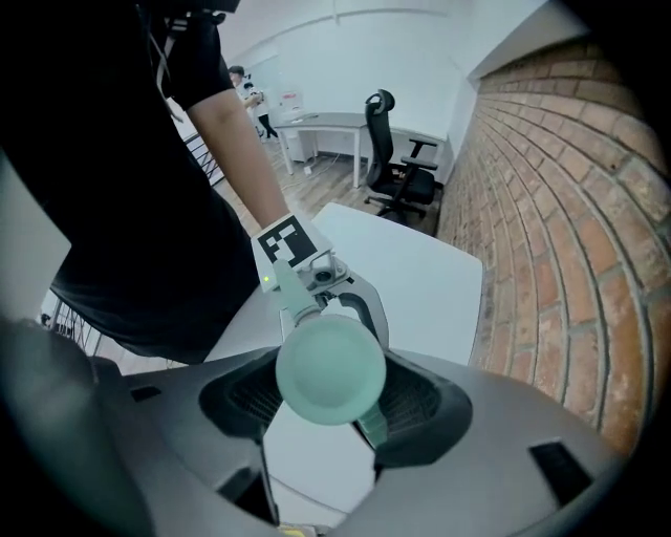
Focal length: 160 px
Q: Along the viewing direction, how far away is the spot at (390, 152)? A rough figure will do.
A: 1.14 metres
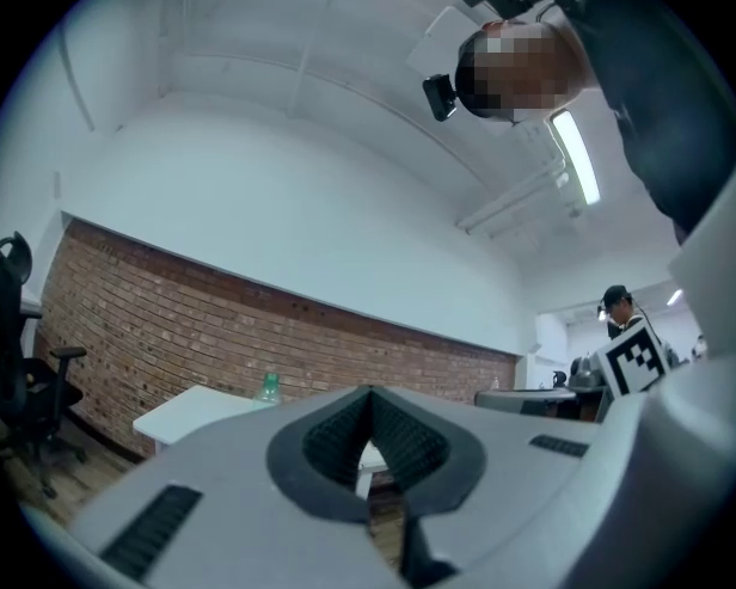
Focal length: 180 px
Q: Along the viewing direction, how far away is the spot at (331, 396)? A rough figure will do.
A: 0.09 metres
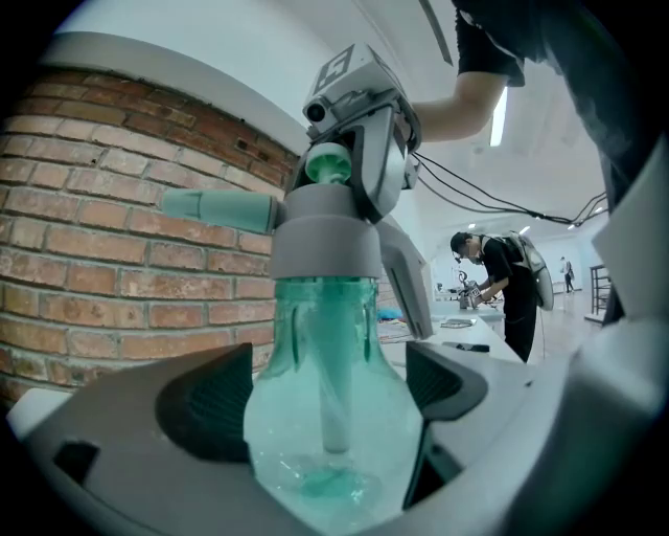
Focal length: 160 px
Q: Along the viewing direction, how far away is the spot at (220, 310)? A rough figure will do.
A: 0.30 metres
